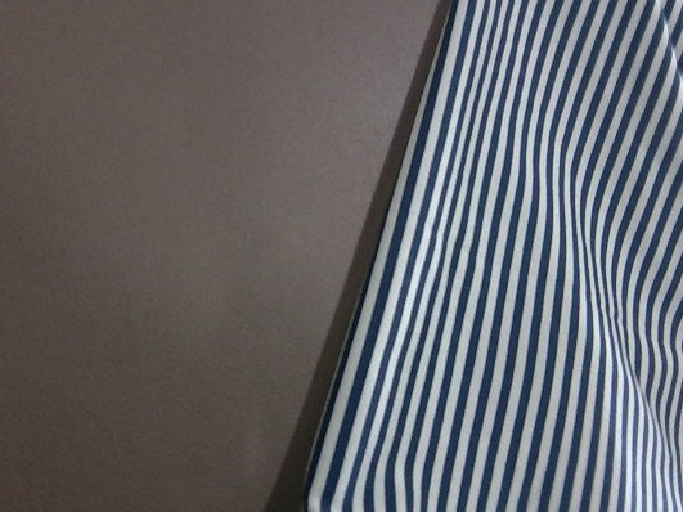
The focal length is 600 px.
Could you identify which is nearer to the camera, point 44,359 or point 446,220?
point 44,359

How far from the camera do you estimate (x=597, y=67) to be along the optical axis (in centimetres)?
22.0

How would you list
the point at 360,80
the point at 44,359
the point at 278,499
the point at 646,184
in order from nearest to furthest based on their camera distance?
the point at 44,359 → the point at 278,499 → the point at 360,80 → the point at 646,184

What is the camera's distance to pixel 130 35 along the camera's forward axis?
15.6 cm

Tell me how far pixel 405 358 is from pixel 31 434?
0.097 m

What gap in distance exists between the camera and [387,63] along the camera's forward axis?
19.2 centimetres

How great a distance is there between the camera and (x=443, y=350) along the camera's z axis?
0.176 m

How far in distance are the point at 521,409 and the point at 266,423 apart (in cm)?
7.5

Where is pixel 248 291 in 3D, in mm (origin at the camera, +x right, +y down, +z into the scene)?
(-25, 10, 162)

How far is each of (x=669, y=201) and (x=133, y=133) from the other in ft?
0.610

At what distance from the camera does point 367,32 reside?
0.190m

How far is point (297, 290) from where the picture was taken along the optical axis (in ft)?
0.554

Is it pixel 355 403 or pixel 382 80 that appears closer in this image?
pixel 355 403

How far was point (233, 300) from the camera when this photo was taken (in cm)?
16.0

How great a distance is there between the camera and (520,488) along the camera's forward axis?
17.4 cm

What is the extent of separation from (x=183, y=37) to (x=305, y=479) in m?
0.125

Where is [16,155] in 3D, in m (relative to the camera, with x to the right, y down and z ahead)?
(-0.078, -0.024, 0.141)

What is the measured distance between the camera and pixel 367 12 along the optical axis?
19.1cm

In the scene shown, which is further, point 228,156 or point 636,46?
point 636,46

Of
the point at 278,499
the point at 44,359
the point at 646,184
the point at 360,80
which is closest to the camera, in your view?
the point at 44,359

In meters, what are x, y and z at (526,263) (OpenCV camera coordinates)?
(0.059, 0.002, 0.192)

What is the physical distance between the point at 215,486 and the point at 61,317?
5.7 centimetres

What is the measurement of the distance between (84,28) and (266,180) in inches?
2.40
